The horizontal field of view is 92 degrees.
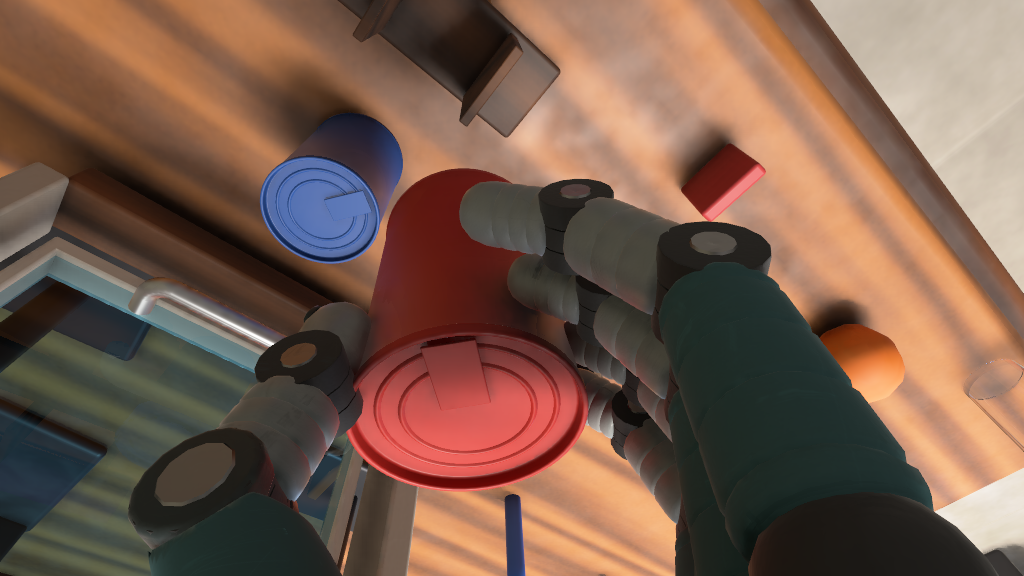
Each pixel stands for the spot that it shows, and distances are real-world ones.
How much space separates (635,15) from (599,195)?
0.285 m

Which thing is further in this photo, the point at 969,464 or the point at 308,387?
the point at 969,464

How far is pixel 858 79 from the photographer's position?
40.7 centimetres

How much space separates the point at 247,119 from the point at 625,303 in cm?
34.7

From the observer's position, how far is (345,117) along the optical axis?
34.3cm

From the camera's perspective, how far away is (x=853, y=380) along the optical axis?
0.434 metres

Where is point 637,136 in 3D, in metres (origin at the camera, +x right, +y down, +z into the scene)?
(0.095, -0.114, 0.372)

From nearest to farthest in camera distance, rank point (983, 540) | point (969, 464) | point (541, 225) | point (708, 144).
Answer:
point (541, 225)
point (708, 144)
point (969, 464)
point (983, 540)

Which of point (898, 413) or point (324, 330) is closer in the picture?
point (324, 330)

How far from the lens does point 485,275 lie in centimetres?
13.9

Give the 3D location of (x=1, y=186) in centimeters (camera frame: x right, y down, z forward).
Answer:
(-30.0, -6.0, 28.9)

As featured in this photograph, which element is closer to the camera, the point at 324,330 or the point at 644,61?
the point at 324,330

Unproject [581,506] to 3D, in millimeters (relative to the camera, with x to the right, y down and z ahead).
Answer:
(88, 278, 626)

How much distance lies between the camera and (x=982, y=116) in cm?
114.7

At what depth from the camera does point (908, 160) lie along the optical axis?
0.446m

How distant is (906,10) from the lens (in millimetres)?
1019

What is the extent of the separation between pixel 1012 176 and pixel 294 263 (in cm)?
167.4

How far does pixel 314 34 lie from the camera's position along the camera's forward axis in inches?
12.80

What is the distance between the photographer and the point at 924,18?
1.029 meters

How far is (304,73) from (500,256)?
0.271 m

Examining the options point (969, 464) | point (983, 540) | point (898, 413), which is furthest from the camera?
point (983, 540)

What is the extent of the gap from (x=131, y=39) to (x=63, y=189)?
0.356 feet

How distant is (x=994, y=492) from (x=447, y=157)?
2731 millimetres
